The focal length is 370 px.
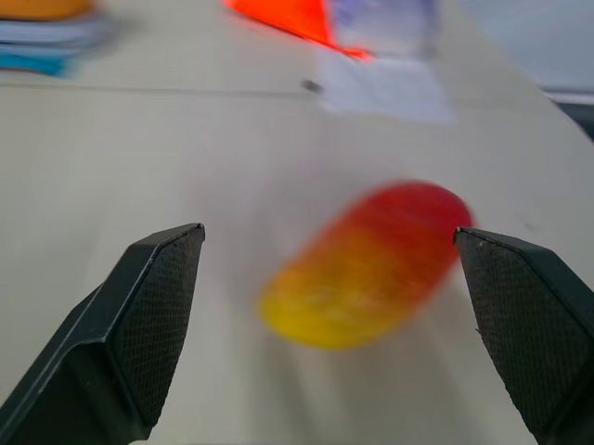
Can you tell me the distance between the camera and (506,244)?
0.080 m

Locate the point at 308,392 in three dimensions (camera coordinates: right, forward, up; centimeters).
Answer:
(0.6, 14.5, -6.8)

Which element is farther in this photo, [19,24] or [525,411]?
[19,24]

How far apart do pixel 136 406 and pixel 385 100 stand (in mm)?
314

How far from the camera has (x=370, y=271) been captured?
0.136 meters

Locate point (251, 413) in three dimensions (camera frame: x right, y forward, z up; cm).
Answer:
(-1.5, 13.6, -7.2)

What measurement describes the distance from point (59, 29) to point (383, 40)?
0.284 metres

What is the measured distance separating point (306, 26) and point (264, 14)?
46 mm

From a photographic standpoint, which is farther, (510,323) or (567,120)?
(567,120)

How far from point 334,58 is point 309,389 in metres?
0.317

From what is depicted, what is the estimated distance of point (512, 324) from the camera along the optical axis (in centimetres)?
7.5

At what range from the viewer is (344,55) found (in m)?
0.370

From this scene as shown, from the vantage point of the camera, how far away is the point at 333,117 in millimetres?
293

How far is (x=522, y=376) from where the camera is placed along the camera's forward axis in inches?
2.80

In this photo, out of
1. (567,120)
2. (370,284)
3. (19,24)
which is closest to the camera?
(370,284)

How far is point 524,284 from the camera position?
0.072 m

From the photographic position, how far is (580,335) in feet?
0.195

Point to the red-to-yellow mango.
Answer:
(371, 265)
